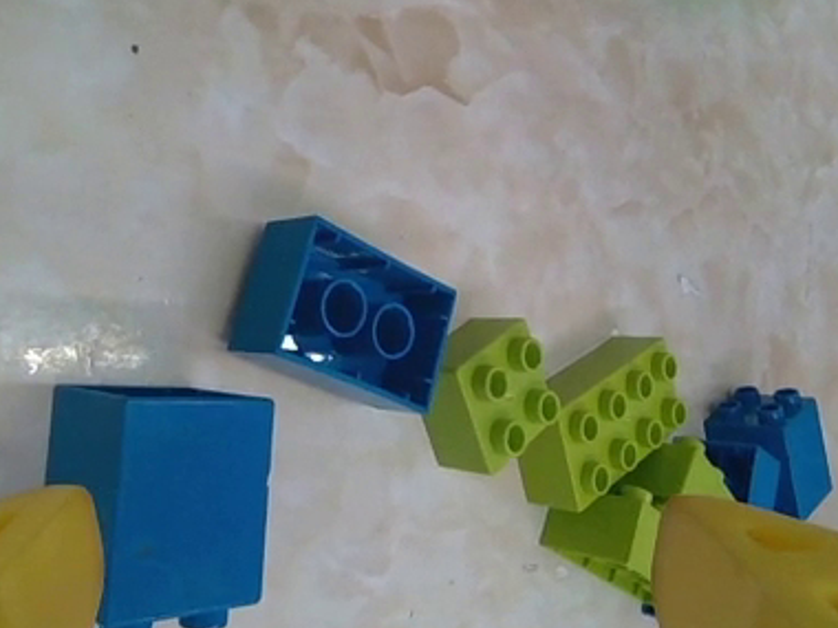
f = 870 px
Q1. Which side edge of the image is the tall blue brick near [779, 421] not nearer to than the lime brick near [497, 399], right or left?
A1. left

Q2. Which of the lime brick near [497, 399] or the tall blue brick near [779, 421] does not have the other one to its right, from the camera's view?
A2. the tall blue brick

